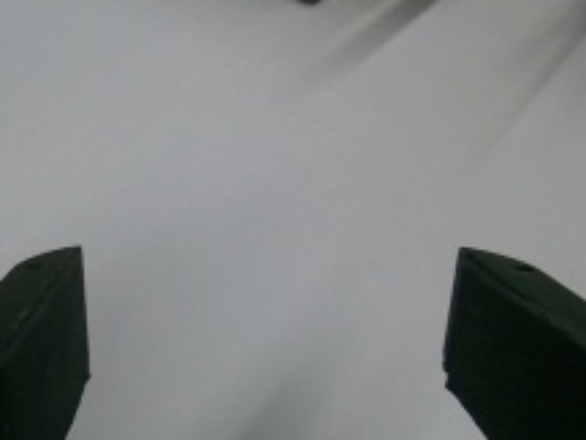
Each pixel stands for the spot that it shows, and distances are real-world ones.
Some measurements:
- distance the spot at (x=267, y=42) to the spot at (x=1, y=112): 0.123 m
- the spot at (x=1, y=112) distance to camera: 0.221 m
- depth margin the spot at (x=549, y=202) over the spot at (x=139, y=389): 0.079 m
- the spot at (x=39, y=194) vs the spot at (x=267, y=42) closest: the spot at (x=39, y=194)
- depth of the spot at (x=519, y=346): 0.086 m
